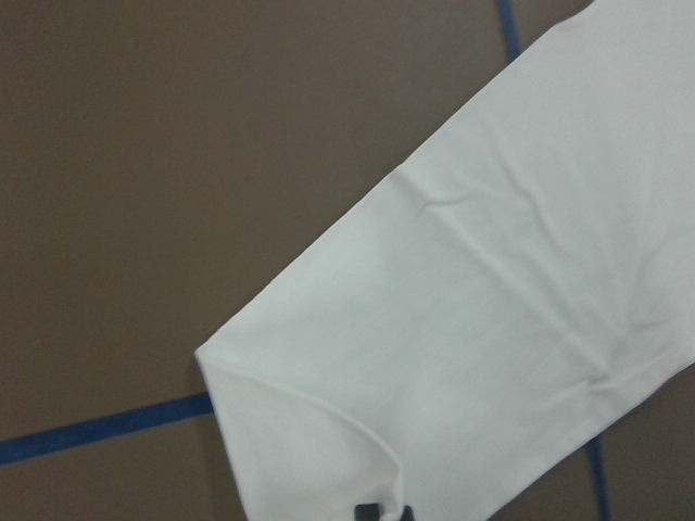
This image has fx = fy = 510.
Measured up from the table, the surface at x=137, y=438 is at 0 cm.
